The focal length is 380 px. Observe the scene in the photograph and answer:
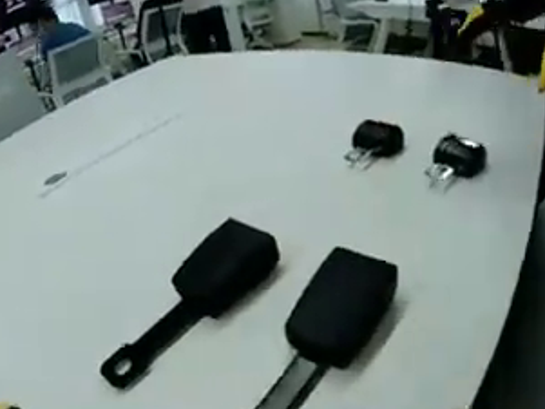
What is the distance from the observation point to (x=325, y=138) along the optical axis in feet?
1.53

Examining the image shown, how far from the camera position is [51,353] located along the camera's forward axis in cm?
24.2

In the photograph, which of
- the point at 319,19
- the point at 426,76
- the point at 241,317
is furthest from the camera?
the point at 319,19

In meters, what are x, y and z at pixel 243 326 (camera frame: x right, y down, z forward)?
(-0.019, 0.083, 0.251)

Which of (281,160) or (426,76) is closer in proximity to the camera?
(281,160)

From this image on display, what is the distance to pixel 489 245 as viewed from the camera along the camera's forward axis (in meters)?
0.28

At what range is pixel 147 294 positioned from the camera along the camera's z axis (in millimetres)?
287

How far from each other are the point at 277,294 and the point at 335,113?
1.101 ft

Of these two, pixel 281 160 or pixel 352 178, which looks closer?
pixel 352 178

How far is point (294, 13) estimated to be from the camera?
4060 mm

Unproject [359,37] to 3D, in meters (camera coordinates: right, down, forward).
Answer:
(0.608, -1.134, 2.389)

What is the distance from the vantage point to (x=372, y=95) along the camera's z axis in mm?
580

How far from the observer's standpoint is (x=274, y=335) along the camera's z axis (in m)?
0.24

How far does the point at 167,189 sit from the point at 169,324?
20.1 centimetres

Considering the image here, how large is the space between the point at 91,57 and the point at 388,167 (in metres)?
1.72

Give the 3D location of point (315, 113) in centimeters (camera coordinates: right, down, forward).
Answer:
(6.4, -13.1, 53.9)

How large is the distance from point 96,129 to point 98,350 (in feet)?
1.68

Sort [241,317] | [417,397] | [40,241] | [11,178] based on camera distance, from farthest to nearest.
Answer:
[11,178] > [40,241] > [241,317] > [417,397]

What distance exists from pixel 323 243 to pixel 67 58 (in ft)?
5.73

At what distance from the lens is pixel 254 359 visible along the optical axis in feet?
0.75

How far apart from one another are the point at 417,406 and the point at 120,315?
8.69 inches

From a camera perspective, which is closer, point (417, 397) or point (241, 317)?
point (417, 397)

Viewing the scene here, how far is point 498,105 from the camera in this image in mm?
509
